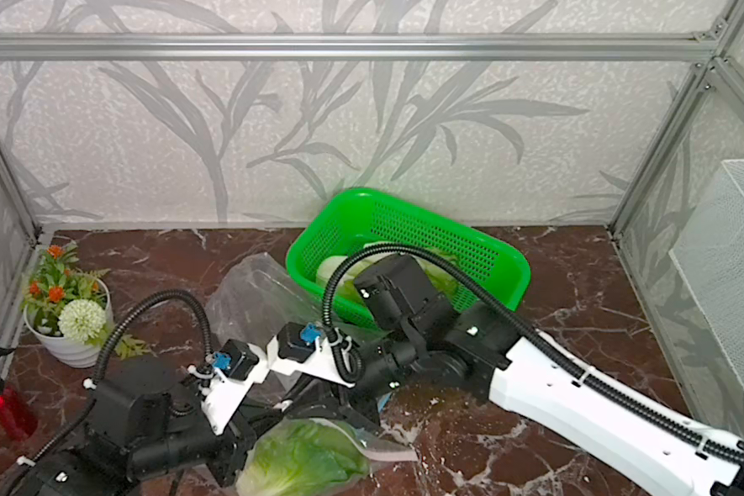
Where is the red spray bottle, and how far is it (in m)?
(17, 419), 0.916 m
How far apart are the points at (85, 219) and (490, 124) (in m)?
0.806
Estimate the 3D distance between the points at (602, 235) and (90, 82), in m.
0.995
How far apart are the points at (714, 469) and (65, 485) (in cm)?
50.3
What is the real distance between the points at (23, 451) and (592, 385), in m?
0.802
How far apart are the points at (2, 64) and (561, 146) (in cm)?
97.7
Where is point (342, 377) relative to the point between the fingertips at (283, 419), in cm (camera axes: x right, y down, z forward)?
6.1, -6.2, -9.2
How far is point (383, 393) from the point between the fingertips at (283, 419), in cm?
13.1
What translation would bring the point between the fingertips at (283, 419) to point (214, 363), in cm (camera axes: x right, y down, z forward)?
-6.4, -7.8, -11.2
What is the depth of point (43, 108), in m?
1.062
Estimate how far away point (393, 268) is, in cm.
58.9
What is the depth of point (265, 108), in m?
1.066
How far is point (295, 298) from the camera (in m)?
1.063
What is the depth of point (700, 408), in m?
1.030
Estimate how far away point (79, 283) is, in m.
0.951
